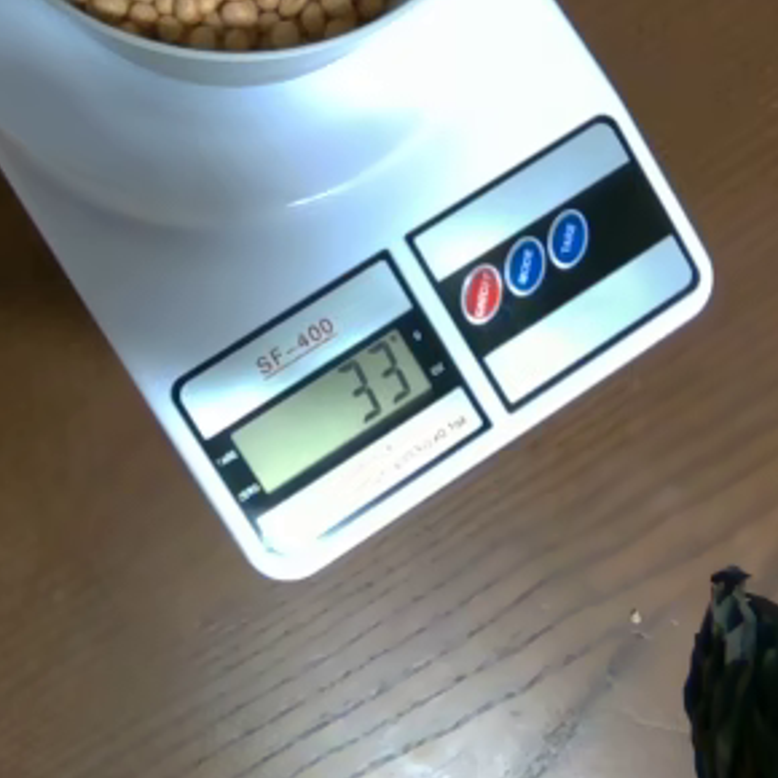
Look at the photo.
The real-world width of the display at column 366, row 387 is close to 2 cm.
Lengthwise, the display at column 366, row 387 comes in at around 5 cm.
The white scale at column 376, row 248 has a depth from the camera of 23 cm.
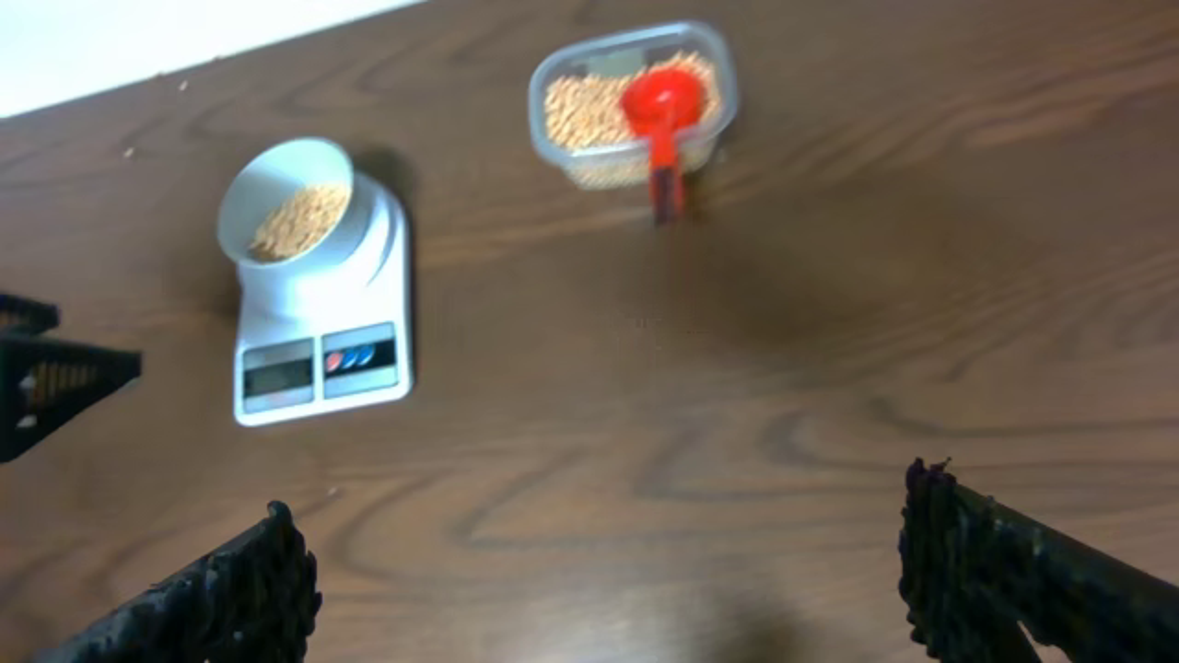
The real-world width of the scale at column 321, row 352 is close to 14 cm.
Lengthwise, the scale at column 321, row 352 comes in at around 23 cm.
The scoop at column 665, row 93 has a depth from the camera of 48 cm.
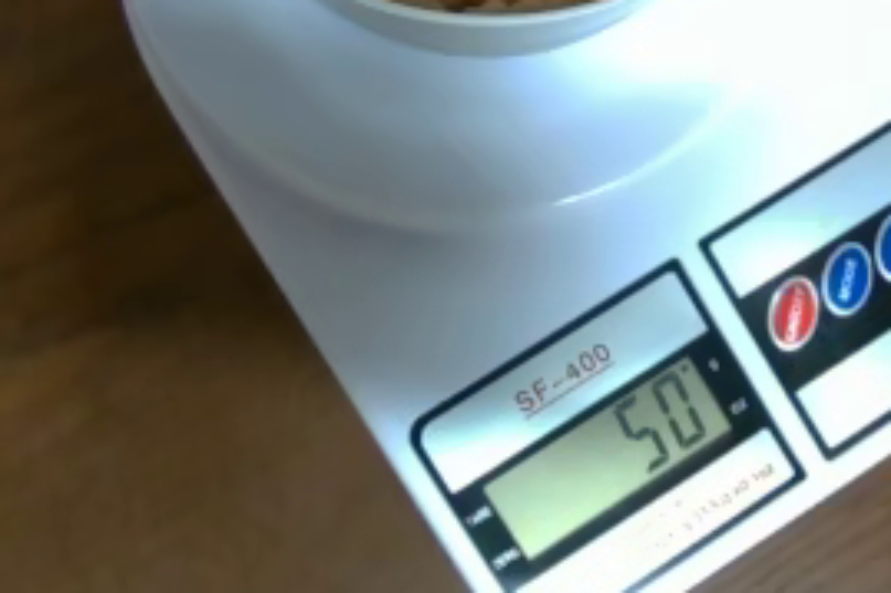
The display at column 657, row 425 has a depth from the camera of 23 cm.
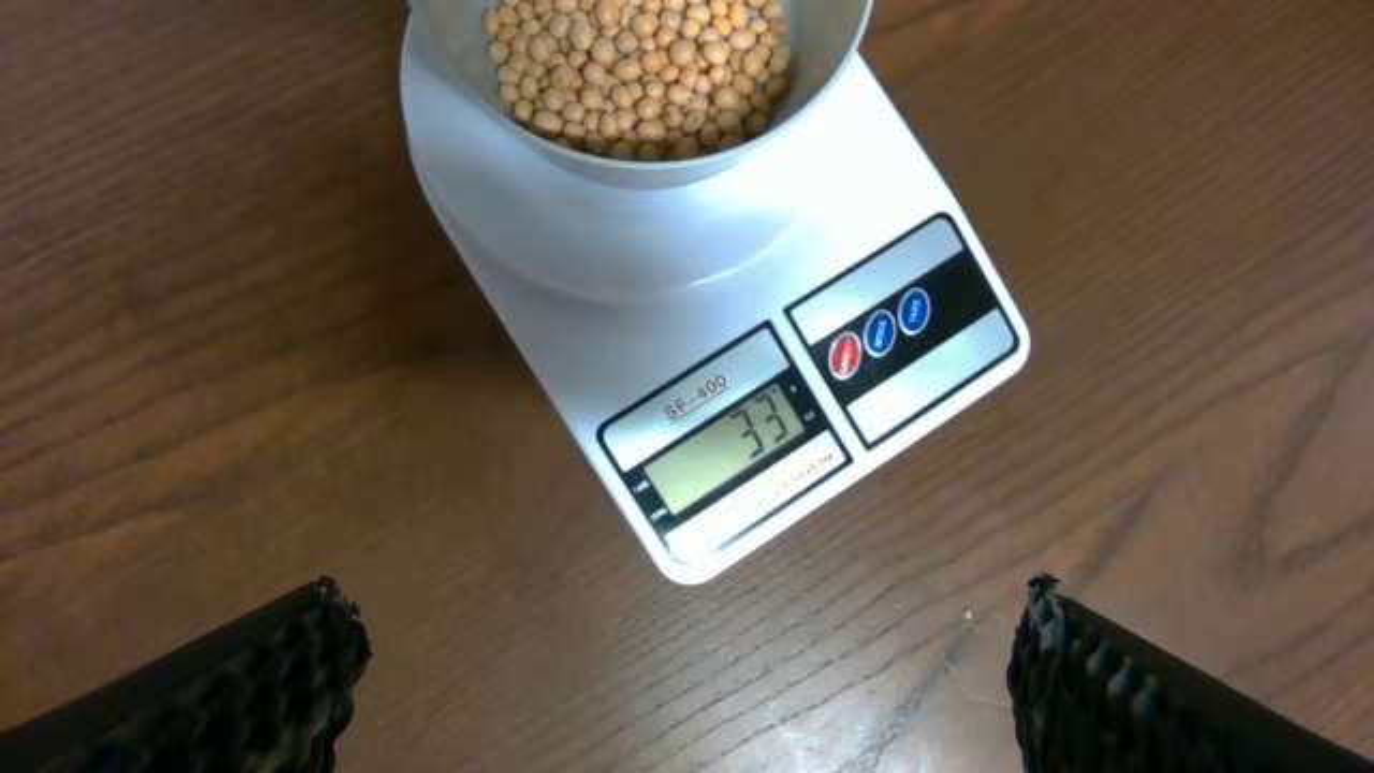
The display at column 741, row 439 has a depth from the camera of 23 cm.
